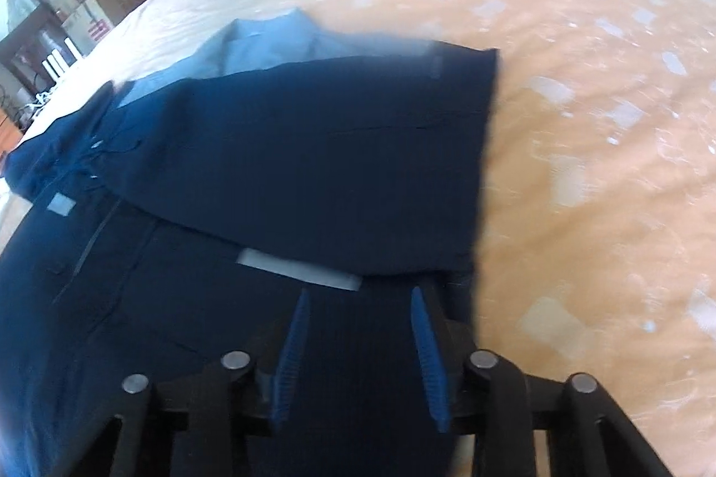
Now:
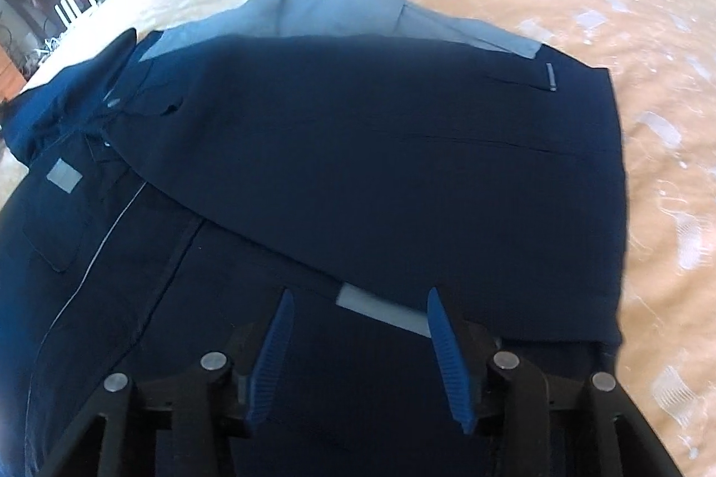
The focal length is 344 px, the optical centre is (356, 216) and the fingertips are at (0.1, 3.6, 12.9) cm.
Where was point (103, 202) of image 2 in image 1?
[89, 218]
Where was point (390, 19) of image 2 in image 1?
[304, 48]
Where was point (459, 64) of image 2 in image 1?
[351, 73]
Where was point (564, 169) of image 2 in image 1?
[429, 137]
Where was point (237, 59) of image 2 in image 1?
[188, 98]
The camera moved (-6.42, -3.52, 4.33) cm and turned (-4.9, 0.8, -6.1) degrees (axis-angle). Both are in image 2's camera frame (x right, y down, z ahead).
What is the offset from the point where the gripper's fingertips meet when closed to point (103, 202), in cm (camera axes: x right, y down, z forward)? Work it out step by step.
In image 1: (89, 218)
Lens distortion: too large to triangulate
Estimated depth ≈ 20.2 cm
Right of the camera ≈ -18.5 cm
Down from the camera ≈ -1.0 cm
Offset = (right, down, depth) − fingertips = (-18.5, -1.0, 20.2) − (0.1, 3.6, 12.9) = (-18.6, -4.6, 7.3) cm
Between the fingers? no
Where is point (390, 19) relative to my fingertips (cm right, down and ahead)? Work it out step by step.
In image 1: (304, 48)
Lens distortion: too large to triangulate
Estimated depth ≈ 26.1 cm
Right of the camera ≈ 3.0 cm
Down from the camera ≈ -17.0 cm
Offset = (right, down, depth) − fingertips = (3.0, -17.0, 26.1) − (0.1, 3.6, 12.9) = (2.9, -20.6, 13.2) cm
Between the fingers? no
